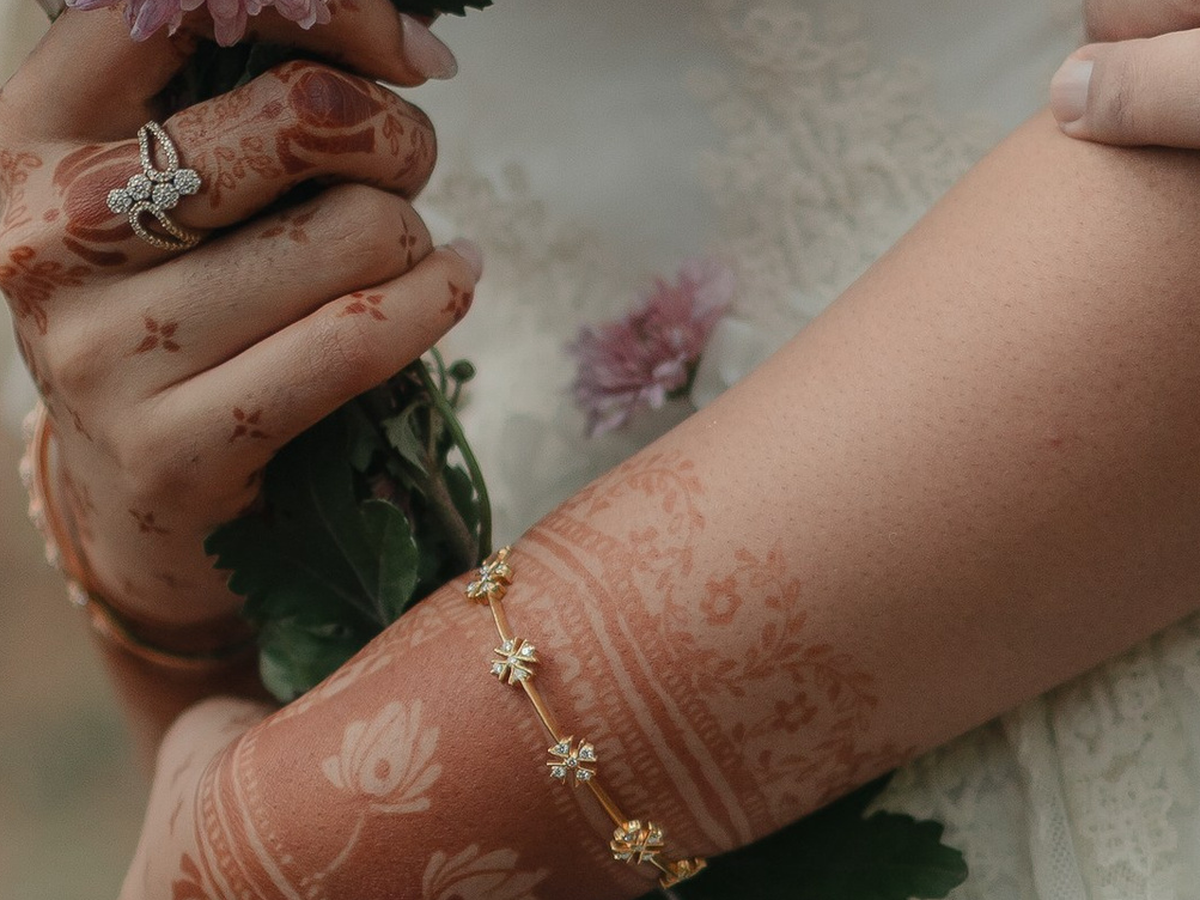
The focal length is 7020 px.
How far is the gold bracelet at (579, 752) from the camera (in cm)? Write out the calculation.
Edge pixels: (469, 573), (672, 888)
Real size ≈ 6.1 cm
Apparent size = √((672 - 469)² + (888 - 573)²) = 375 px
Distance from the camera = focal length · real size / apparent size = 7020 · 6.1 / 375 = 114.2 cm
